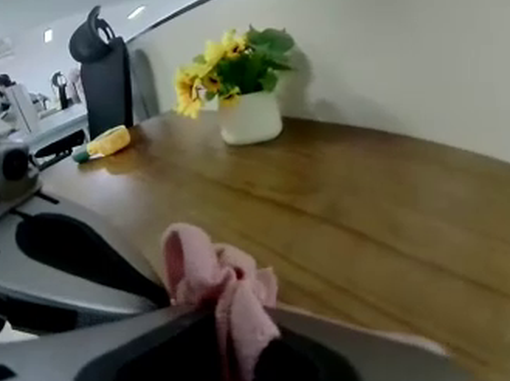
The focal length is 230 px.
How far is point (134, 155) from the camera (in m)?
0.445
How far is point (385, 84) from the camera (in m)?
0.286
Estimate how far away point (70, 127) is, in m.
1.126
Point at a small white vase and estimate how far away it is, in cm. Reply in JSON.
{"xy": [251, 120], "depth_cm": 34.8}
